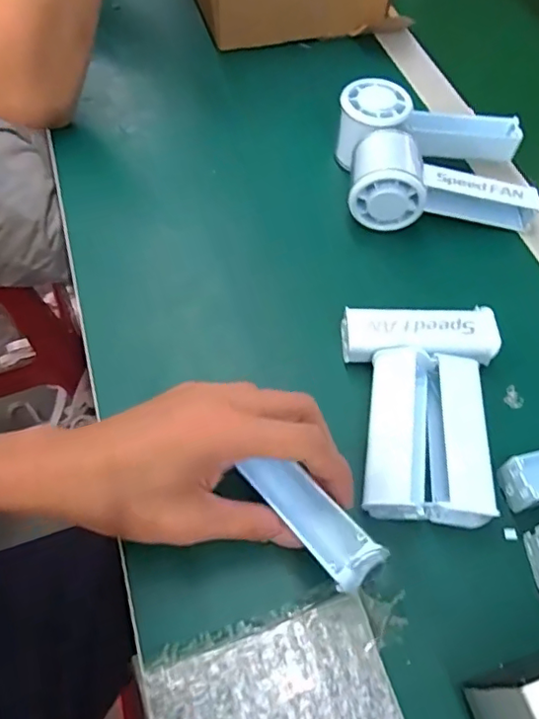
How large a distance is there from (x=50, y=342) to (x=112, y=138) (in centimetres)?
70.7

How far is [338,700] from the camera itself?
0.285 metres

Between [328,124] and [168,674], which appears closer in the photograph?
[168,674]

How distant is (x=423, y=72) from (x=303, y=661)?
24.27 inches

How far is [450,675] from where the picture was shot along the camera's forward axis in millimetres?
293

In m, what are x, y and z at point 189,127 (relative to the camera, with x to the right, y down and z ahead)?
(-0.076, -0.223, 0.533)

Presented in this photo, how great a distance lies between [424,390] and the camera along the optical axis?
13.98 inches

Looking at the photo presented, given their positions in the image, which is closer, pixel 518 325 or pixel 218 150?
pixel 518 325

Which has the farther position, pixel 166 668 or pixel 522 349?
pixel 522 349

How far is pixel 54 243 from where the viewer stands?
28.75 inches

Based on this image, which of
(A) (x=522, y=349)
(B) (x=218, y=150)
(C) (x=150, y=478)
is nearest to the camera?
(C) (x=150, y=478)

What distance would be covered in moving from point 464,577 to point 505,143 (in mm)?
348

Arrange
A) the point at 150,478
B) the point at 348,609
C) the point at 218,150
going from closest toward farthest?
the point at 150,478 < the point at 348,609 < the point at 218,150

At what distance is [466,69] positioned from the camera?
149.1 cm

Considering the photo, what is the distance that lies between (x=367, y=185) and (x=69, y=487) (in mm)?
289

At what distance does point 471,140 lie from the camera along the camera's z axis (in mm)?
465

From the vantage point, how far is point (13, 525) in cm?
56.2

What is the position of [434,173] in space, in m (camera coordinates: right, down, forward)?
(0.130, -0.147, 0.432)

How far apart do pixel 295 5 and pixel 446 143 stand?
0.217 meters

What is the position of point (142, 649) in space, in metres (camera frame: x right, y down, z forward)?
(-0.065, 0.148, 0.297)

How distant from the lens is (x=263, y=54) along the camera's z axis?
0.576 metres

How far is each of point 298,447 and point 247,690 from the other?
0.124m

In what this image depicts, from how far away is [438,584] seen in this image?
1.043ft
